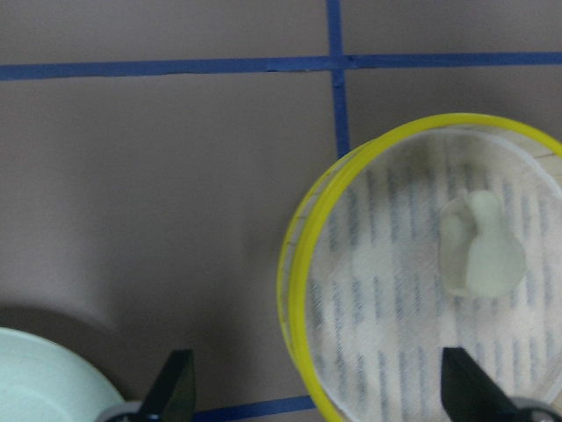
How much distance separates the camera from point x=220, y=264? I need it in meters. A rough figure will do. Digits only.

0.27

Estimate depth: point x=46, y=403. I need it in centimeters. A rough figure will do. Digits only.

25

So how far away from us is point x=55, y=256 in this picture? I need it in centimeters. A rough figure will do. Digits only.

25

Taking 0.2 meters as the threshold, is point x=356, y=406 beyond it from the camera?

yes

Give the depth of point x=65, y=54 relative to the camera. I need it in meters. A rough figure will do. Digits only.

0.26

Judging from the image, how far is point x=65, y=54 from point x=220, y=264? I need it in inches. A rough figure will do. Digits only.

7

